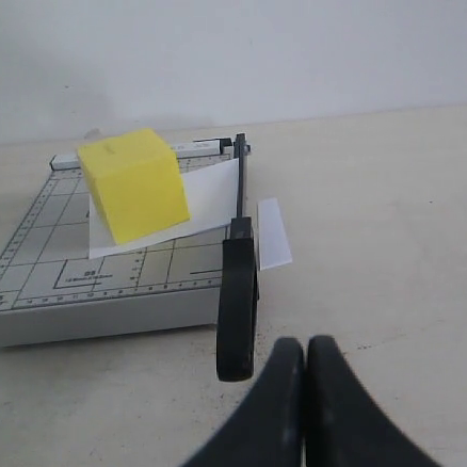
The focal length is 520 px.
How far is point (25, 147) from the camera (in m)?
0.650
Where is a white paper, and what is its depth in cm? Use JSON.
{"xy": [210, 195], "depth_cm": 45.6}
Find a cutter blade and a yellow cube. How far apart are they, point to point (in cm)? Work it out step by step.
Cutter blade: at (239, 289), depth ≈ 29.8 cm
Yellow cube: at (135, 183), depth ≈ 38.6 cm
Gap across the image ≈ 11.0 cm
Depth gap = 38.6 - 29.8 = 8.8 cm
Distance = √(gap across the image² + depth gap²) = √(11.0² + 8.8²) = 14.1 cm
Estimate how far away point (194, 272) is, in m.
0.370
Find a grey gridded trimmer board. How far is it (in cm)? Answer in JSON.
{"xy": [75, 278], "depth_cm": 37.2}
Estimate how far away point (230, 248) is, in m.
0.333
